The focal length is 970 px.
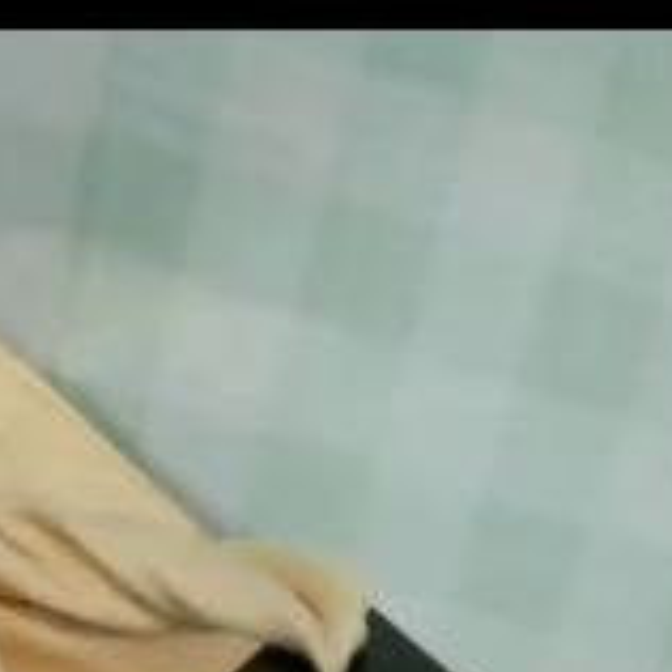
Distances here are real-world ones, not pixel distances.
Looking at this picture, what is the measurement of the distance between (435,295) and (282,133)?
0.076 meters

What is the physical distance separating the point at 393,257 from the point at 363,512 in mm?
92

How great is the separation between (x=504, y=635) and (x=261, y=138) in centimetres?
20.0

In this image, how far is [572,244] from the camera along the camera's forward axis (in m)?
0.346

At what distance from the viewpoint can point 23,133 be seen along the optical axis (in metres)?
0.335

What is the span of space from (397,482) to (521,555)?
54 mm

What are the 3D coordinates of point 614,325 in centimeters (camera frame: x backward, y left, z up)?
(-34.9, -9.9, 0.4)

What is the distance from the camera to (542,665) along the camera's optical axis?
36.0cm

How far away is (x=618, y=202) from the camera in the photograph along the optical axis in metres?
0.345

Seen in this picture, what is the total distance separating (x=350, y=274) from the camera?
0.344 m

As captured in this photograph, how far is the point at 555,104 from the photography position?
1.119ft

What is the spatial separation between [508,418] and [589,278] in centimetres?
5.7

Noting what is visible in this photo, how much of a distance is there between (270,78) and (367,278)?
2.89 inches

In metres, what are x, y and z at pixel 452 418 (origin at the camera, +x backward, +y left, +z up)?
(-0.350, -0.042, -0.030)

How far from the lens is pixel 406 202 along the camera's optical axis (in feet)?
1.124

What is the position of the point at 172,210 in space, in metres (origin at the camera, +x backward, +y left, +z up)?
(-0.335, 0.055, 0.042)

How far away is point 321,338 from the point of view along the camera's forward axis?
0.344m

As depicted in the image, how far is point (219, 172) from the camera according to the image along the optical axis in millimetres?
335
